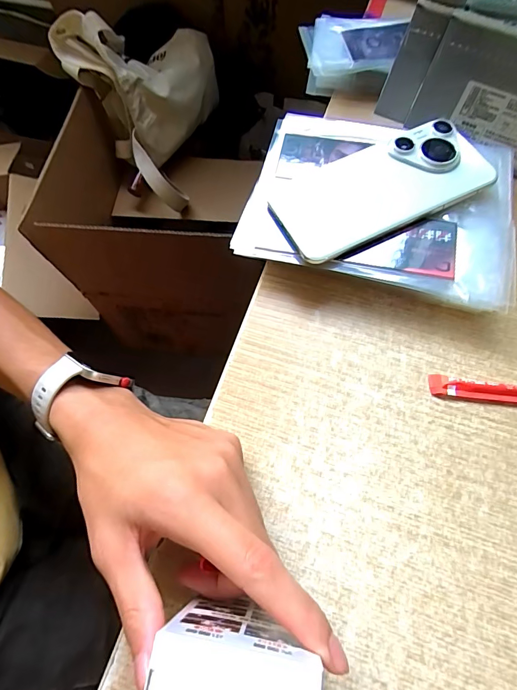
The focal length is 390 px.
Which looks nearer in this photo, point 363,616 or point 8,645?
point 363,616

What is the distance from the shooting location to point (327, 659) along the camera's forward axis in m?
0.143

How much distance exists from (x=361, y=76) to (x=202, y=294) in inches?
21.11

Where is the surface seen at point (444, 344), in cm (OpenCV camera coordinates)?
(12.7, 0.0, 26.6)

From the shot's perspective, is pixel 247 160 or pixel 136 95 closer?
pixel 136 95

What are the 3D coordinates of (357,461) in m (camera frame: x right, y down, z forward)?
(0.061, 0.072, 0.239)

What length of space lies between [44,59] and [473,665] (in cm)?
145.4

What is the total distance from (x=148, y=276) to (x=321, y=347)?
0.593m

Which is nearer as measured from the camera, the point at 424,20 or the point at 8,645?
the point at 424,20

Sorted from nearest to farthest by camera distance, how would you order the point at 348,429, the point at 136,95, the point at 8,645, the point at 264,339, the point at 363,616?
the point at 363,616
the point at 348,429
the point at 264,339
the point at 8,645
the point at 136,95

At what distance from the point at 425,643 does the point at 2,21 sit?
1.835 metres

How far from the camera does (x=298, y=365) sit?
267 mm

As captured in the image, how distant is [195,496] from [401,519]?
0.127 meters

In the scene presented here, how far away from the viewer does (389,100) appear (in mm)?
330

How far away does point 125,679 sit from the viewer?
202 mm

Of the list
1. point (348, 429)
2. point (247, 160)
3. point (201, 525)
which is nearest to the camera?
point (201, 525)

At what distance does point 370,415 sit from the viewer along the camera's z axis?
0.250m

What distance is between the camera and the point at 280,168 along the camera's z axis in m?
0.304

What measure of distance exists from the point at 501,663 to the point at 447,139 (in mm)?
323

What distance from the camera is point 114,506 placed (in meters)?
0.189

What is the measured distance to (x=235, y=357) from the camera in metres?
0.271

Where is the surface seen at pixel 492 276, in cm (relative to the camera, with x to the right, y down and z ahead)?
(15.4, -4.5, 25.5)

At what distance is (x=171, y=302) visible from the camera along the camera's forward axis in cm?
84.6
